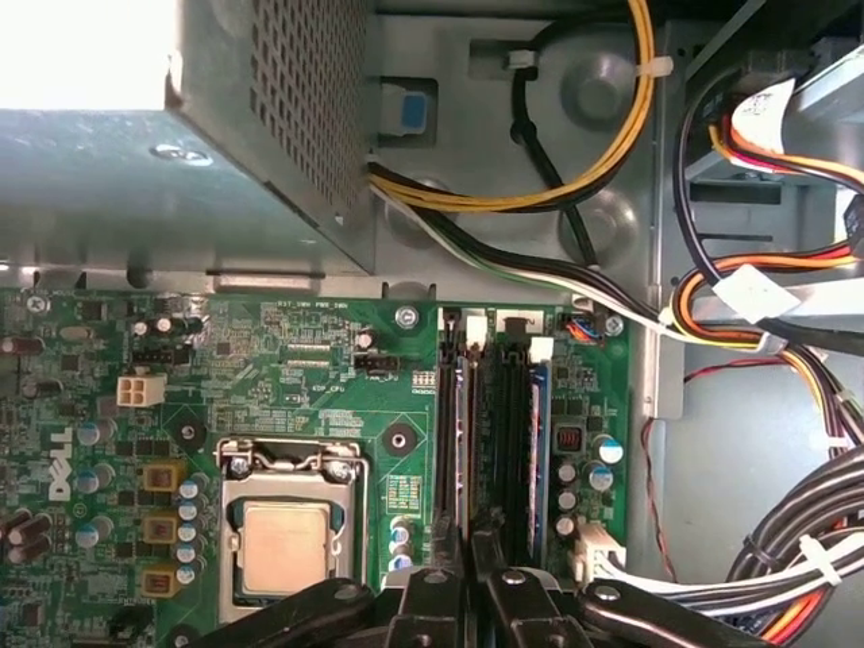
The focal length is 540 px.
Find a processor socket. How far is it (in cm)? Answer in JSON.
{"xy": [285, 542], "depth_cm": 18.4}
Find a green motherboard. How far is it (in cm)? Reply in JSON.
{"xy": [312, 371], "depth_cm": 19.0}
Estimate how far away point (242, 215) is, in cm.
9.4
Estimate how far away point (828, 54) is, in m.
0.122
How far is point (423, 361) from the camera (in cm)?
18.9
